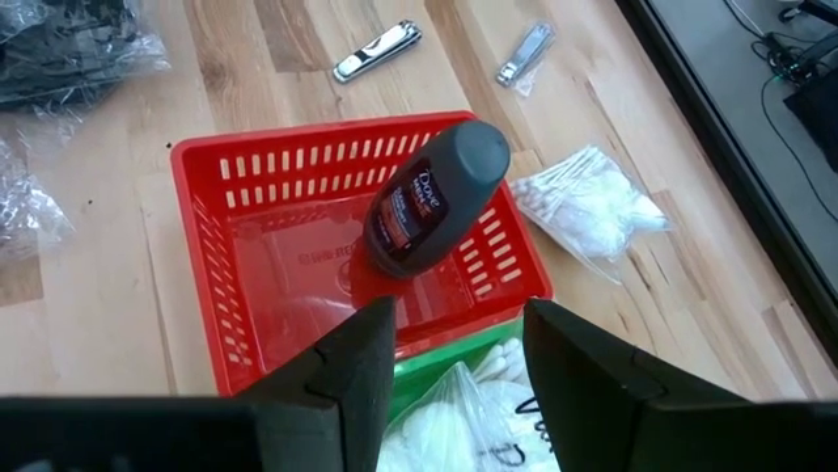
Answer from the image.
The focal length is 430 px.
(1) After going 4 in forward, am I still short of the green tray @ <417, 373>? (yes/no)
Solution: no
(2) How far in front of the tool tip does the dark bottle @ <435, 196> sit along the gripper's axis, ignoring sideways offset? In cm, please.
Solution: 6.9 cm
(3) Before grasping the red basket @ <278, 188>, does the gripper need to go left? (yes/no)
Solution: yes
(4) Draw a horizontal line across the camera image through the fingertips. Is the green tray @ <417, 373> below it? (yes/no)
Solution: yes
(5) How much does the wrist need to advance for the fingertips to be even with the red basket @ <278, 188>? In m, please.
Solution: 0.124 m
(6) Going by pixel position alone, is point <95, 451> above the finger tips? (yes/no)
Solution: no
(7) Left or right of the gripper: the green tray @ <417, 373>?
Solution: left
